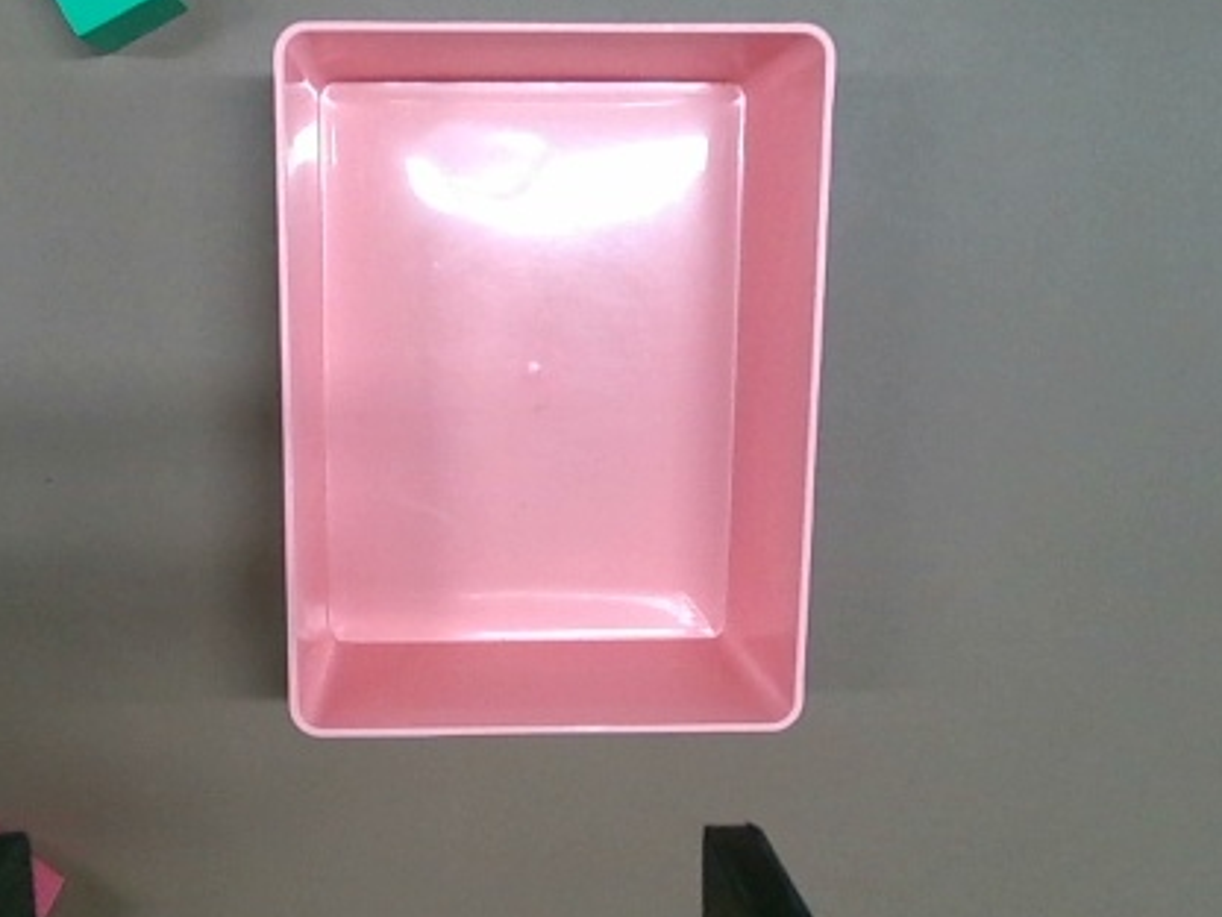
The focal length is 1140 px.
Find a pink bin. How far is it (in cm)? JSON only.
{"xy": [298, 365], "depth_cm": 53.4}
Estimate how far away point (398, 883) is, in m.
0.655
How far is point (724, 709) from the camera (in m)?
0.555
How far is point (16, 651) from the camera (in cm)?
62.6
